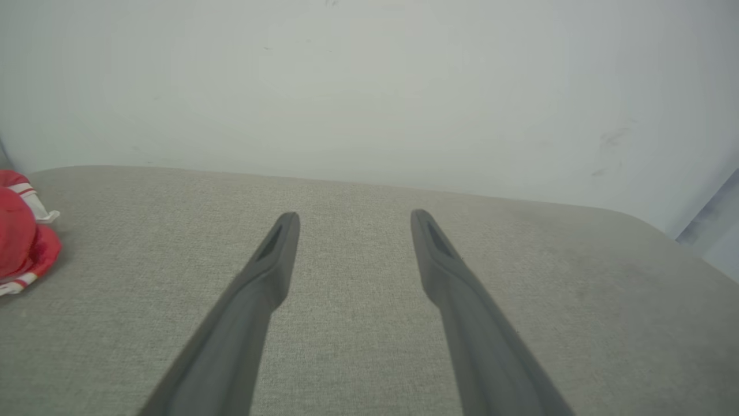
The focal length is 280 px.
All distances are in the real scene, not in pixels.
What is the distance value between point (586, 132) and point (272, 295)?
83.5 cm

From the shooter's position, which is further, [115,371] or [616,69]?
[616,69]

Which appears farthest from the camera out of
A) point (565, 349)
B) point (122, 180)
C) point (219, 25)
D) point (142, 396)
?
point (219, 25)

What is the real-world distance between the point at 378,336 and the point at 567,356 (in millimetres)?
165

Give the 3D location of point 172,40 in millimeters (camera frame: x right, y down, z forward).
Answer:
(-344, -280, 486)

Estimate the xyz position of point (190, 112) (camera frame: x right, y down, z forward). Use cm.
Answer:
(-35.0, -17.0, 55.2)

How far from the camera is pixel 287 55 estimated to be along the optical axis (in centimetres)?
52.0

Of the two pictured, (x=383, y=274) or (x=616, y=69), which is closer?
(x=383, y=274)

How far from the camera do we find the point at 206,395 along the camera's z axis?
0.167 ft

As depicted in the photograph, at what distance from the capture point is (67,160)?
1.880 ft

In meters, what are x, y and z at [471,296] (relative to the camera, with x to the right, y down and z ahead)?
(0.026, 0.024, 0.069)

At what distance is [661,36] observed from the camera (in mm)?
573

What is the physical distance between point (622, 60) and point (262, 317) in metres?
0.86

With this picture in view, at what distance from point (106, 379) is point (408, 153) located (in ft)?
1.93

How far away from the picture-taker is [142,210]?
12.03 inches

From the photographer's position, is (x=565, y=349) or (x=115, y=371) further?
(x=565, y=349)

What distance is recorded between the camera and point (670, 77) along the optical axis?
0.62 m

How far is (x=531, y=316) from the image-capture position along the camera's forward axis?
263 mm

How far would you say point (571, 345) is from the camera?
242 millimetres

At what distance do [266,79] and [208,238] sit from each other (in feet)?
1.22

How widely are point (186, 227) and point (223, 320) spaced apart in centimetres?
27.5

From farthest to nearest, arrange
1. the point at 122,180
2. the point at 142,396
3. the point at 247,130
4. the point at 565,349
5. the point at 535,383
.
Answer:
the point at 247,130, the point at 122,180, the point at 565,349, the point at 142,396, the point at 535,383

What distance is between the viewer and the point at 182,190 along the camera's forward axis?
0.35m
